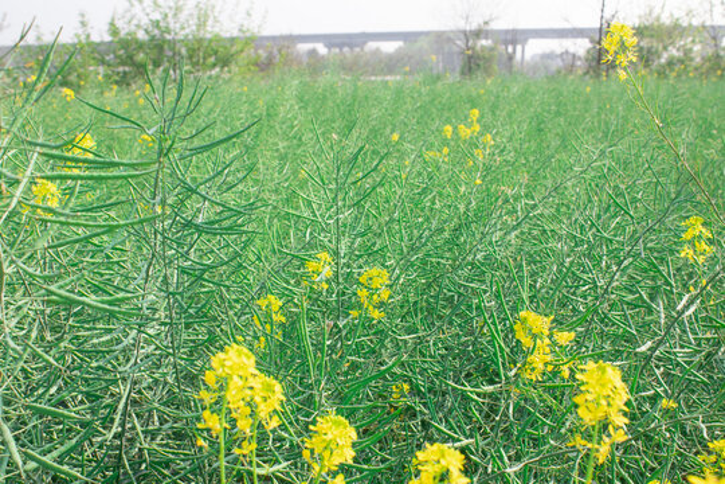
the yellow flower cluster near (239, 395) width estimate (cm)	6.1
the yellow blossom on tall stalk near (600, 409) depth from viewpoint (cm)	53.8
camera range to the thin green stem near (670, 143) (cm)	89.7
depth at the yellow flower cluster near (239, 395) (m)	0.523
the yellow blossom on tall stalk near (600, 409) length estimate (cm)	9.4
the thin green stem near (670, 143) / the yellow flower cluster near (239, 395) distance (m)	0.662
